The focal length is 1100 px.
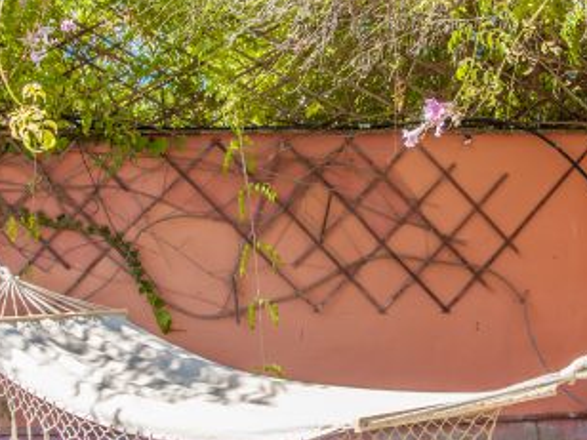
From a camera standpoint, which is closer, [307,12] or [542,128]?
[307,12]

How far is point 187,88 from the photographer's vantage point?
4.18m

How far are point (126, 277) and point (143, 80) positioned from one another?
748 mm

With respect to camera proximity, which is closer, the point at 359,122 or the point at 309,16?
the point at 309,16

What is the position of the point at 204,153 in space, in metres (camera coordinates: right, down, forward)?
(-0.34, -0.25, 4.20)

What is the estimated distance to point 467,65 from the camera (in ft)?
11.6

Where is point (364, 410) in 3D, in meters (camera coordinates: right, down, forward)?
(0.16, 0.42, 2.45)

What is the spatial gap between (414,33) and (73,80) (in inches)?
50.3

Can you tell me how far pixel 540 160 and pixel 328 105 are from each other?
85 cm

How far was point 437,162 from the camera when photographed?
4.21m

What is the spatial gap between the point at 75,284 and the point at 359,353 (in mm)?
1110

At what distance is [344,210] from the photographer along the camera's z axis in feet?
13.9

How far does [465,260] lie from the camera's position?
4.21 metres

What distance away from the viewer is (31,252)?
4201mm

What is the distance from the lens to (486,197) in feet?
13.8

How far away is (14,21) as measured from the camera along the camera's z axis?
3.83 meters

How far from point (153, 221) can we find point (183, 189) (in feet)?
0.55

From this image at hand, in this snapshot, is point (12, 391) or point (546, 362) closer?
point (12, 391)

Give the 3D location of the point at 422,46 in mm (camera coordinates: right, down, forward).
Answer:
(412, -555, 3489)

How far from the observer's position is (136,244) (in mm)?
4210

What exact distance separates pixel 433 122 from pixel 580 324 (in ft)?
4.15
